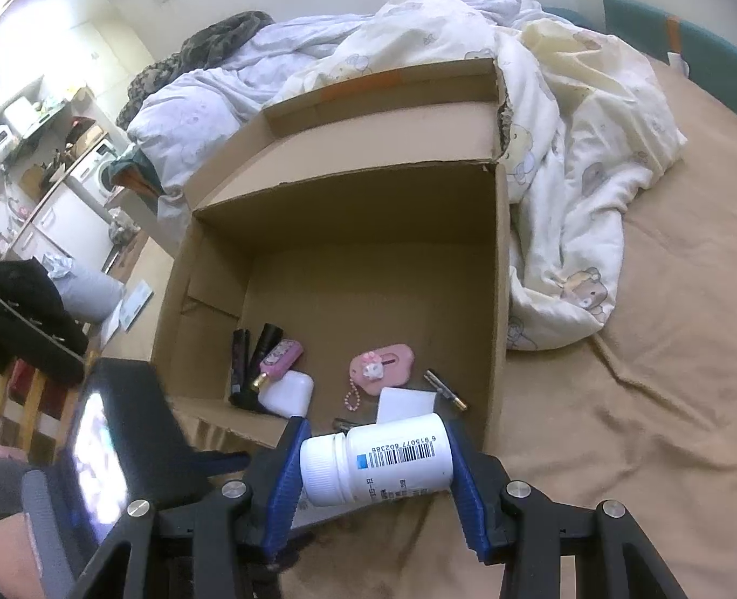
1. Does point (600,184) lie farther from the camera than point (143,136)?
no
2. Does point (473,84) lie farther from the camera than point (193,134)?
no
3. Could you work out the distance between point (339,270) and point (143,136)?
approximately 48.7 cm
4. the depth at point (186,391)?
approximately 27.8 cm
5. i need the depth for point (339,270)
approximately 31.8 cm
